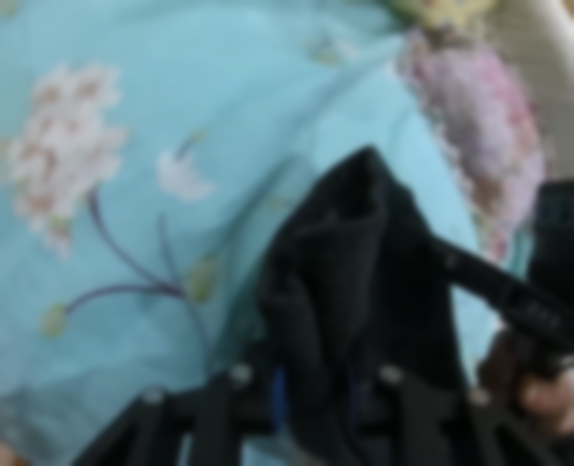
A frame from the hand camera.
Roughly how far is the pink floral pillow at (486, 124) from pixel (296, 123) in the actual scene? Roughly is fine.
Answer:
15 in
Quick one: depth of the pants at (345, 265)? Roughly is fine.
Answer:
3 in
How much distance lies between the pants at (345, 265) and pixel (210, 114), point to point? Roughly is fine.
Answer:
4 in
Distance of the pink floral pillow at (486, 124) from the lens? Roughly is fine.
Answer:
14 in
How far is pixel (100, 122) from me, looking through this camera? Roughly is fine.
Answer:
3 in
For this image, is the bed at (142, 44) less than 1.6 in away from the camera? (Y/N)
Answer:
N
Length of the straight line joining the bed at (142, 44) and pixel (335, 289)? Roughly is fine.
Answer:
5 in
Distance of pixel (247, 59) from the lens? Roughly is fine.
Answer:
6 in
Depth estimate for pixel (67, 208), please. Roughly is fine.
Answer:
3 in
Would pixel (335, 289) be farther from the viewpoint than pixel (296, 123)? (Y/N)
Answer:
N
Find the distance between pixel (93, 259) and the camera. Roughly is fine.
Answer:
3 in
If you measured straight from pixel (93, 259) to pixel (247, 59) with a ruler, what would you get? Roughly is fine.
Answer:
5 in
